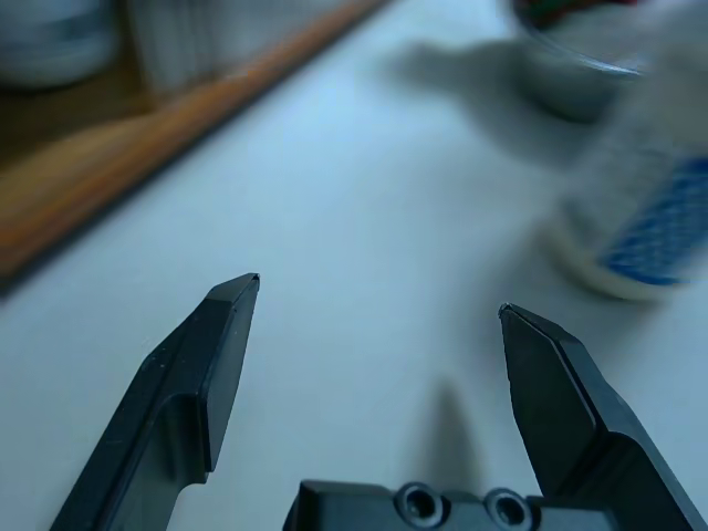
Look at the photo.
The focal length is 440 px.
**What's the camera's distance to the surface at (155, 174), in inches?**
Approximately 7.4 inches.

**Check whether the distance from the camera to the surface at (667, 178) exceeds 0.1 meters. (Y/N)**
Y.

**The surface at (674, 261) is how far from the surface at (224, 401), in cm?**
Approximately 14.9 centimeters.

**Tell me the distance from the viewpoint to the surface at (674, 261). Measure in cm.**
Approximately 14.4 centimeters.

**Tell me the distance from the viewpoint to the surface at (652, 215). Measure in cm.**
Approximately 13.8 centimeters.

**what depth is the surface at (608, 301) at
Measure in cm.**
Approximately 16.5 centimeters.

